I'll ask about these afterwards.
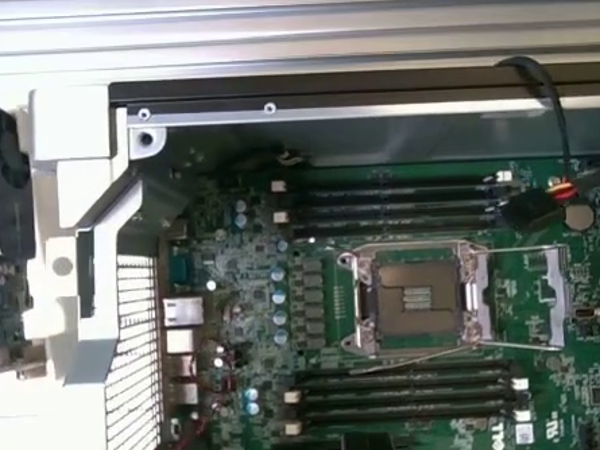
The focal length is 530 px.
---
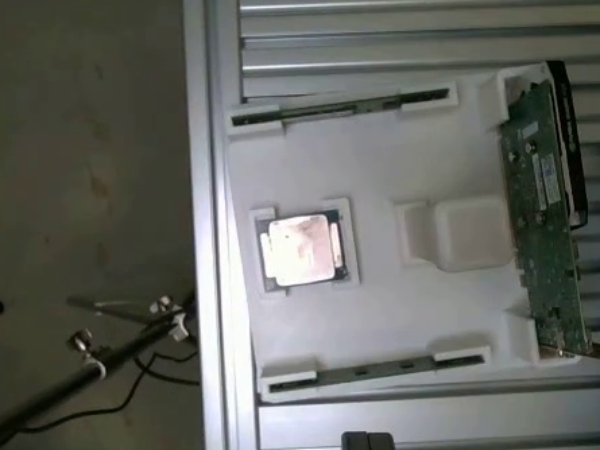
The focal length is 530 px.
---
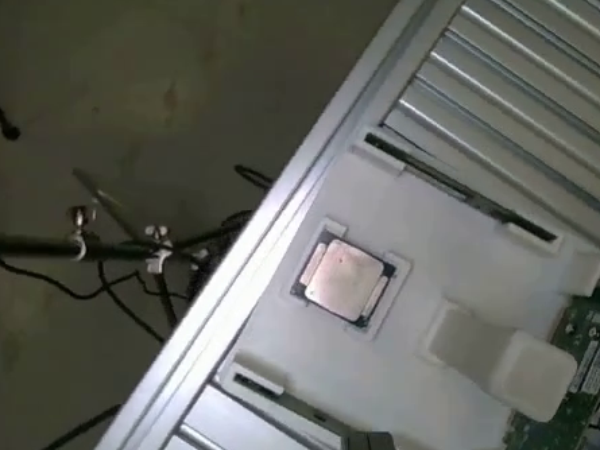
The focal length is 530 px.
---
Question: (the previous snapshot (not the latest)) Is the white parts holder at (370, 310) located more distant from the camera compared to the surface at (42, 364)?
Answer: no

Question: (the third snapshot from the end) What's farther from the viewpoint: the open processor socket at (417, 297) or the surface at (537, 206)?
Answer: open processor socket at (417, 297)

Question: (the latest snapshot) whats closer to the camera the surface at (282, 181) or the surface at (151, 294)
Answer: surface at (282, 181)

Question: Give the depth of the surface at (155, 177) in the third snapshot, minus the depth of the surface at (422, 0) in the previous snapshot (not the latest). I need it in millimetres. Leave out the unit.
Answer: 882

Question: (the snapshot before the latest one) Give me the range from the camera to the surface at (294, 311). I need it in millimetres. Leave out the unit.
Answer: 346

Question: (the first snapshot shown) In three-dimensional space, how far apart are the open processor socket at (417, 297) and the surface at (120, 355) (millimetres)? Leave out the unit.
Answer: 191

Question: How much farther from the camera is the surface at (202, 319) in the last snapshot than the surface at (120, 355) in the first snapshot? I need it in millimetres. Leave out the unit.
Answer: 84

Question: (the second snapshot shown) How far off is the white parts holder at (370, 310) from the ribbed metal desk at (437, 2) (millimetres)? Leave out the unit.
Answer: 211

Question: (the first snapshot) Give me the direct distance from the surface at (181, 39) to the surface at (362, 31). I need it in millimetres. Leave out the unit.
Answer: 132

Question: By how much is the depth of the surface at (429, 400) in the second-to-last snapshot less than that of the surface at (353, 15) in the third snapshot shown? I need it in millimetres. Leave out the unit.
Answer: 908

